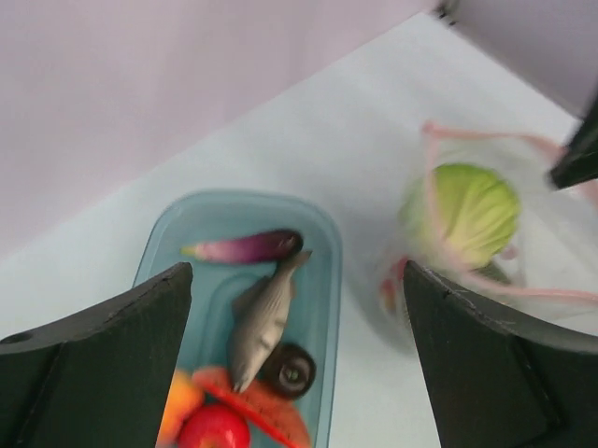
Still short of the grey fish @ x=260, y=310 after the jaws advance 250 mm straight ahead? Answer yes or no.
No
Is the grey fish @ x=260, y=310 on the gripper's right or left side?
Left
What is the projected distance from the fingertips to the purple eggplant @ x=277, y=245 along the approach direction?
208 mm
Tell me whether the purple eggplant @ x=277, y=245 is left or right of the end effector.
Left
